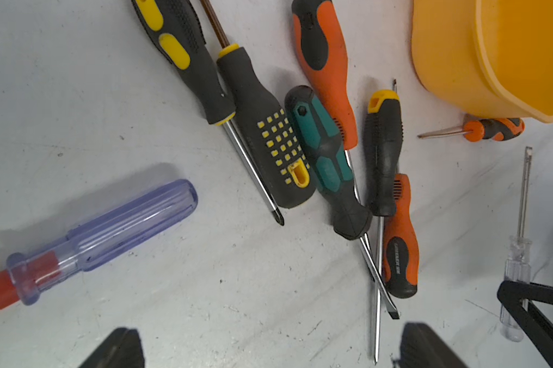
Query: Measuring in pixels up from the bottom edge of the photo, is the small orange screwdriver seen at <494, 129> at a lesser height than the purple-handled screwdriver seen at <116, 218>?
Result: No.
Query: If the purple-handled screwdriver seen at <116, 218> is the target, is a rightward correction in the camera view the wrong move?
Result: Yes.
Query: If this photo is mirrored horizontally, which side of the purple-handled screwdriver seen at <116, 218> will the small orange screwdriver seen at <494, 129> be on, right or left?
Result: Left.
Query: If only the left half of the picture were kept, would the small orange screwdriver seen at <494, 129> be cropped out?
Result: Yes.
